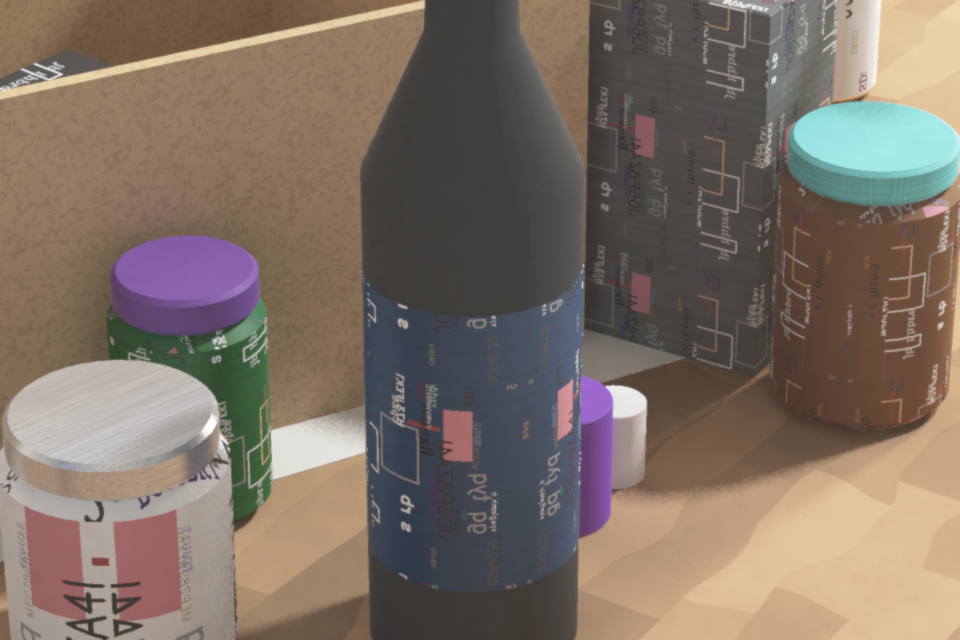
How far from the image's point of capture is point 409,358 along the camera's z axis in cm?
109.9

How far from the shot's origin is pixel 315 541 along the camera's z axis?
123.9cm

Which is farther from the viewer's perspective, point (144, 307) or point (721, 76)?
point (721, 76)

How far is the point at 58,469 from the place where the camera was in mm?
1104

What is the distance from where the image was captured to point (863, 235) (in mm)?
1261

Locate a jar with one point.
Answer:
[117,507]

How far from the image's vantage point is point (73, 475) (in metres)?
1.103

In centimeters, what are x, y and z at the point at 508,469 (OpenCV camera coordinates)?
(1.0, 5.1, 111.5)

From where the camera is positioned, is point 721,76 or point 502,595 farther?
point 721,76

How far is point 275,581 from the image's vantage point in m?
1.215

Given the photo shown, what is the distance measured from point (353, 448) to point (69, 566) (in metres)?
0.205

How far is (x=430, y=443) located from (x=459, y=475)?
1.5 centimetres

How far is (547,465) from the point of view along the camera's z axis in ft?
3.686

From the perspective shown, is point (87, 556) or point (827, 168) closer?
point (87, 556)

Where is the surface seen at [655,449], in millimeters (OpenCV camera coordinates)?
(70, 52, 1298)

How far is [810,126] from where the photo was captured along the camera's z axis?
4.225ft

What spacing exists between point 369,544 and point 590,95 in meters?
0.254

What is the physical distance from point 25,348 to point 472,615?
216 millimetres
